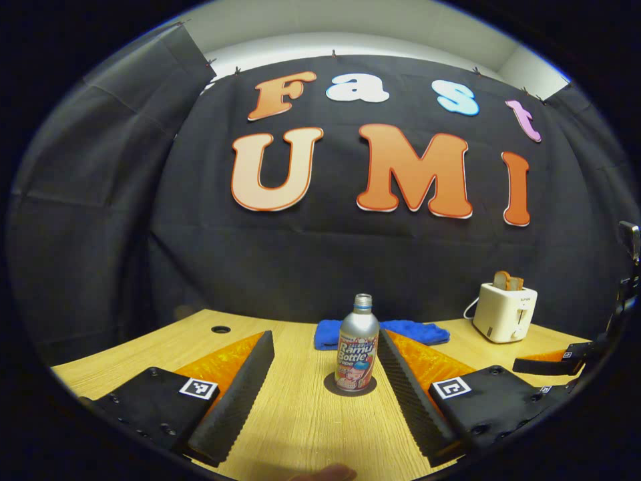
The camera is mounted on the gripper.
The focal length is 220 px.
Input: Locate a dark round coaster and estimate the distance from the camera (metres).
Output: (x=349, y=393), 0.246 m
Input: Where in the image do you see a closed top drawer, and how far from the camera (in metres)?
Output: Not in frame
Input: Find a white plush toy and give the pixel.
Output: White plush toy not visible
